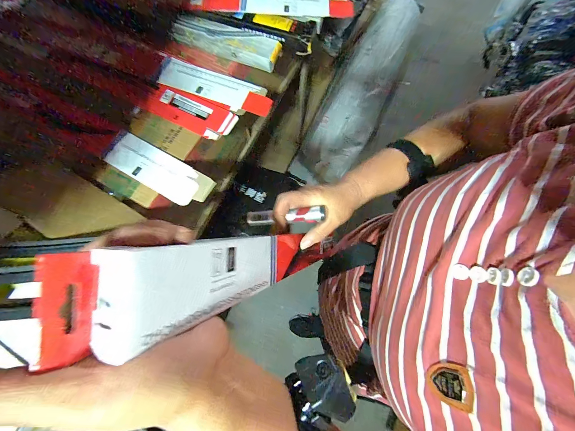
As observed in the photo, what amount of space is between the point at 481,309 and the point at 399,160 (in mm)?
208

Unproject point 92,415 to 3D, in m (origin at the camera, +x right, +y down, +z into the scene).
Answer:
(-0.077, 0.079, 0.098)

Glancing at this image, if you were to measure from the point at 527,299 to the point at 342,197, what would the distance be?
19.4 cm

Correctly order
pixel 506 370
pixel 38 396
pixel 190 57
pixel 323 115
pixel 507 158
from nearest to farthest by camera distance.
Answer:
pixel 38 396
pixel 506 370
pixel 507 158
pixel 190 57
pixel 323 115

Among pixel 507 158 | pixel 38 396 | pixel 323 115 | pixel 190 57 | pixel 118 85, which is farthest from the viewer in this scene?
pixel 323 115

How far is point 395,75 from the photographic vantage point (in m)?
1.493

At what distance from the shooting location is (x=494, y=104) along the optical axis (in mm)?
317

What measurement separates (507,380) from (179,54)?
0.709 metres

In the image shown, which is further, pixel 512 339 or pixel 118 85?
pixel 118 85

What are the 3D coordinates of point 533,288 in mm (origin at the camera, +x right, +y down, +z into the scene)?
(160, 48, 161)

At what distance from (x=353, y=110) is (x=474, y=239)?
4.051 ft

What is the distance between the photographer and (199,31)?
1.674 feet

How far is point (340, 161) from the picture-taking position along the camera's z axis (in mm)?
1200

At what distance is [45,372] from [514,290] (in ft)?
0.865

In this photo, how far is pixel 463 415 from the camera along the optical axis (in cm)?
17.4

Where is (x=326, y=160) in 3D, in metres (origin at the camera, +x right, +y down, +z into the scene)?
(0.185, -0.263, 1.184)

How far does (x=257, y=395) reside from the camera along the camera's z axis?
0.526 ft

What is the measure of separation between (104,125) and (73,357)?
0.498 meters

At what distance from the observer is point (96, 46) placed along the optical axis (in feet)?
1.582

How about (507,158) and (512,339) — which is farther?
(507,158)

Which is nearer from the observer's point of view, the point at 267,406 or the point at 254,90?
the point at 267,406

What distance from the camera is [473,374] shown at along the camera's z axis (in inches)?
6.95

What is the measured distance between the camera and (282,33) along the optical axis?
0.518 m
